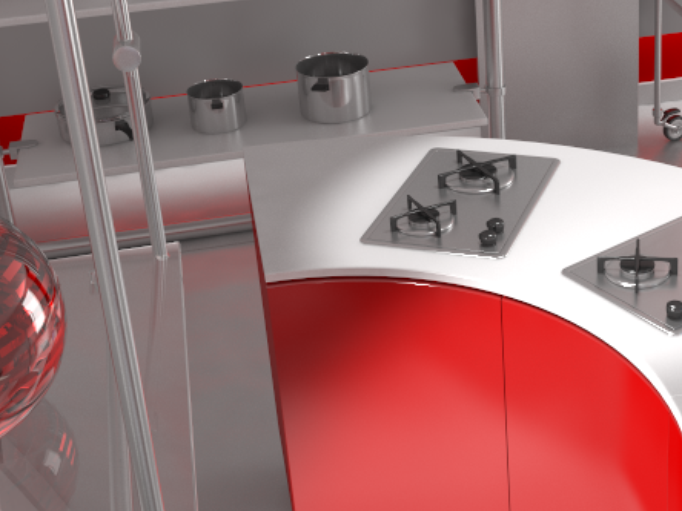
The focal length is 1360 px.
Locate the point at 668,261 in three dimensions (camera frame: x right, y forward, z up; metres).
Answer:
(0.60, 2.45, -0.01)

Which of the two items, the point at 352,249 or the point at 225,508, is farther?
the point at 225,508

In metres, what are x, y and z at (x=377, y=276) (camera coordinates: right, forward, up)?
(0.07, 2.62, -0.04)

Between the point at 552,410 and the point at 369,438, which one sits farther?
the point at 369,438

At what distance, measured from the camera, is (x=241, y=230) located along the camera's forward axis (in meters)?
4.68

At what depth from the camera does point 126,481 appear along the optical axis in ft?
2.82

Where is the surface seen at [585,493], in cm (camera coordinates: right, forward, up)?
(46, 255, -44)

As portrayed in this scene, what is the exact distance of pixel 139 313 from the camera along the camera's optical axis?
1.04 meters

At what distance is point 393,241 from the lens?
267cm

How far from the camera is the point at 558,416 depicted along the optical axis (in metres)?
2.53

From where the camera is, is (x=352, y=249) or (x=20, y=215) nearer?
(x=352, y=249)

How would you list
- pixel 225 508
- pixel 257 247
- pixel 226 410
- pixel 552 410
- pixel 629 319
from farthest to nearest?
pixel 226 410, pixel 225 508, pixel 257 247, pixel 552 410, pixel 629 319

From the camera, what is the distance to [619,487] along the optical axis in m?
2.43

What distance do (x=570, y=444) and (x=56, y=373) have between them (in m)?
1.76

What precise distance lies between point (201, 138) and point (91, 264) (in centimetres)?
330

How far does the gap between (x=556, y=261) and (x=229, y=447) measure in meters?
1.37

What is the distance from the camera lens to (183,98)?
469 cm

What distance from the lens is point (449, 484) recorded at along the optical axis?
2795mm

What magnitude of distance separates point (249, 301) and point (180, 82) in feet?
3.02

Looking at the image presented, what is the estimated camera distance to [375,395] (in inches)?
108

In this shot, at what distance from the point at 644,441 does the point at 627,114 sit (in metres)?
2.85

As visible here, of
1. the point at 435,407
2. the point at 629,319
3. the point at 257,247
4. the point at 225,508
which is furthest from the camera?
the point at 225,508

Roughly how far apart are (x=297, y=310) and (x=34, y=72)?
2.33 meters
